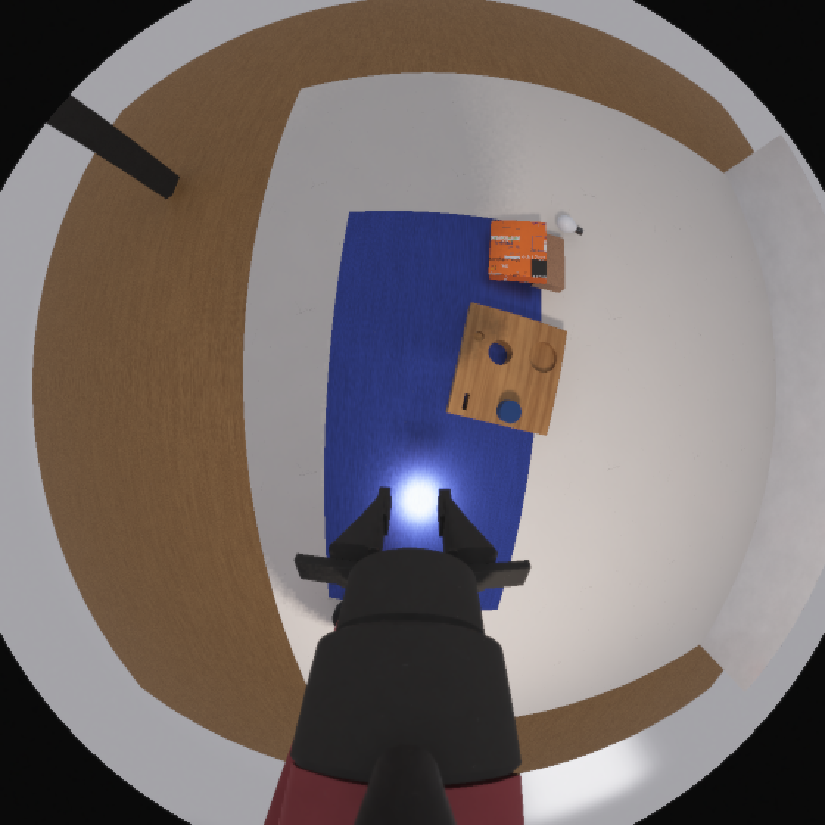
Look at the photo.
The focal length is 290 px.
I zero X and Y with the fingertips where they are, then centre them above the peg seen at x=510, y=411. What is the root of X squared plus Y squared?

About 11.3 cm

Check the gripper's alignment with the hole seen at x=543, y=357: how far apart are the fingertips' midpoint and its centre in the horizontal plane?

About 18.7 cm

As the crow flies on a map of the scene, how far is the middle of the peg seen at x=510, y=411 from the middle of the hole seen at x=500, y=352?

About 6.8 cm

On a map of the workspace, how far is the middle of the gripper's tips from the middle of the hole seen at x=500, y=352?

About 15.0 cm

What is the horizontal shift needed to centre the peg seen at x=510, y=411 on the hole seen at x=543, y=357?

About 8.0 cm

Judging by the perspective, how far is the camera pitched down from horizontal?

About 85 deg

